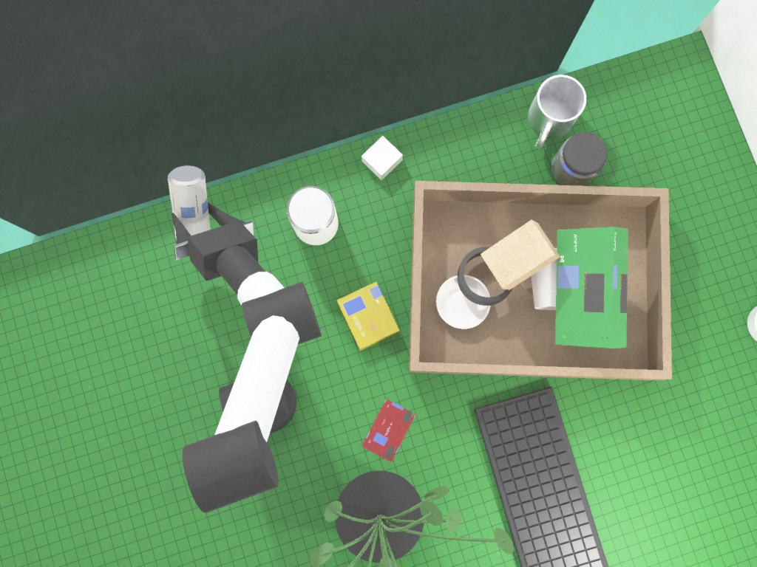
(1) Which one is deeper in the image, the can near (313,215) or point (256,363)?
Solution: can near (313,215)
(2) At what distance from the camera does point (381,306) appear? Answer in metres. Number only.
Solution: 1.32
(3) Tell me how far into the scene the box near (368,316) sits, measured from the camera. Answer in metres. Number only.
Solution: 1.32
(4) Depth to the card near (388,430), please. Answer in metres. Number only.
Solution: 1.31
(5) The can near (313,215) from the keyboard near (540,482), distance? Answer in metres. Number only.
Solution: 0.55
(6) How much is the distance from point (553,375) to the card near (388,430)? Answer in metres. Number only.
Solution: 0.28
